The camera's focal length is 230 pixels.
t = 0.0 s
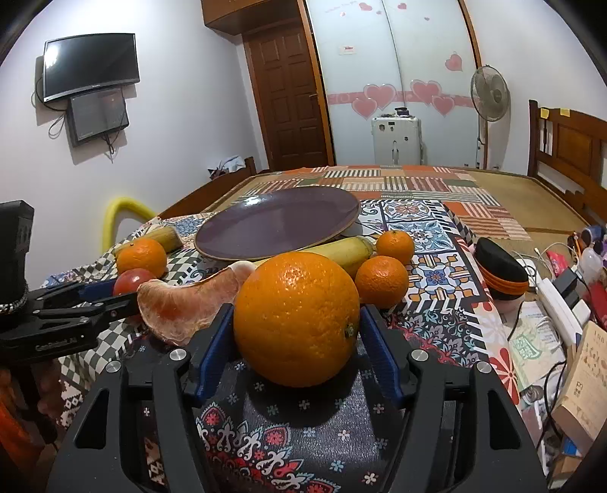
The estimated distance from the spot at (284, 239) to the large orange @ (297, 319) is sixteen centimetres.
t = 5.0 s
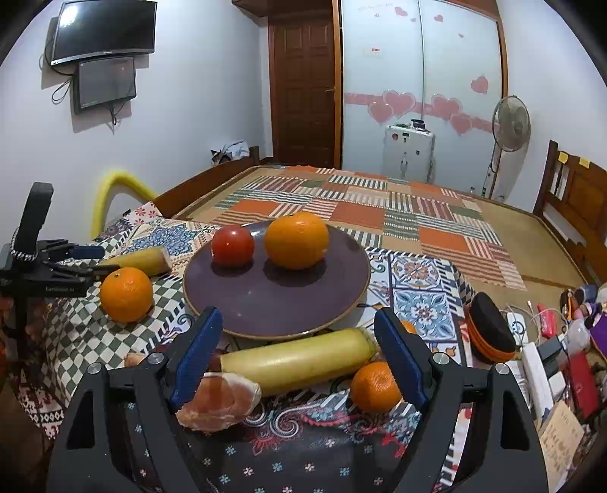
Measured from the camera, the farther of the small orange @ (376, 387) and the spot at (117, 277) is the spot at (117, 277).
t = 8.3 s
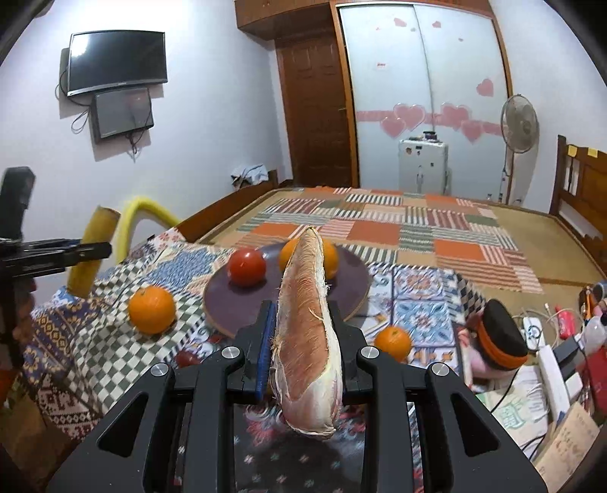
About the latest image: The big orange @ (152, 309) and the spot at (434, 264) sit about sixty-eight centimetres from each other.
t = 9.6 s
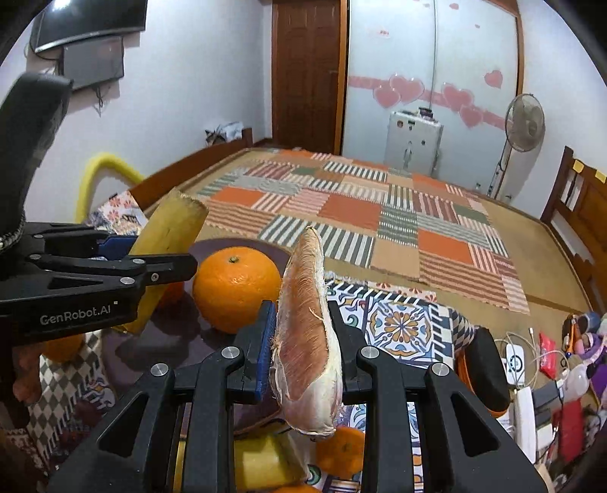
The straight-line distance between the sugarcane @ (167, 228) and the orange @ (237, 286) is six centimetres.
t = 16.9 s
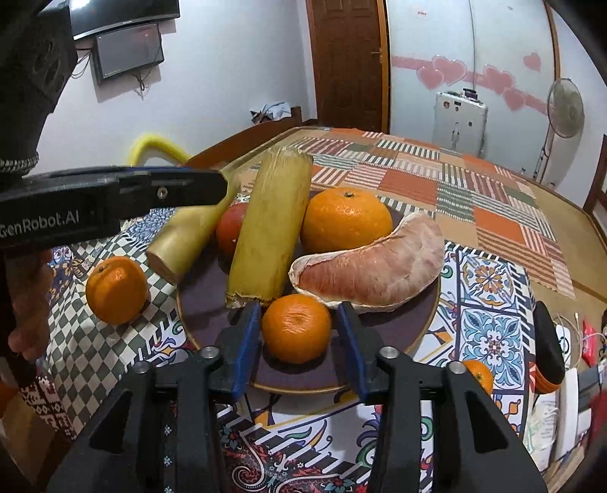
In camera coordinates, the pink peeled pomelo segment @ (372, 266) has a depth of thirteen centimetres.
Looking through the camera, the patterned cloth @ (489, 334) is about twelve centimetres away.
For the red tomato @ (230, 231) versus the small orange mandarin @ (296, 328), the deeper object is the red tomato.
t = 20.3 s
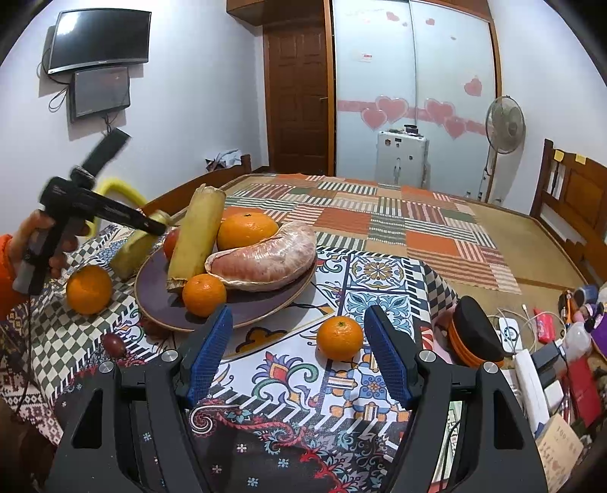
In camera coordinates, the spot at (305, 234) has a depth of twenty-two centimetres.
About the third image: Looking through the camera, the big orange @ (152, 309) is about twenty-two centimetres away.
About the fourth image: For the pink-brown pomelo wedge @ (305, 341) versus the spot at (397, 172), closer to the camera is the pink-brown pomelo wedge @ (305, 341).
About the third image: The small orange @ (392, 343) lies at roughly seventeen centimetres from the camera.
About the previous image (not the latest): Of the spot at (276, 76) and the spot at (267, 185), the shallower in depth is the spot at (267, 185).
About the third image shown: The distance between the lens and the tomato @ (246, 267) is twenty-eight centimetres.
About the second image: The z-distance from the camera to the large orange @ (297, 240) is twenty-two centimetres.
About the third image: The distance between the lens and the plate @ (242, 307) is twenty-six centimetres.
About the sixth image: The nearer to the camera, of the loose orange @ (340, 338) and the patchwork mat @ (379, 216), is the loose orange.
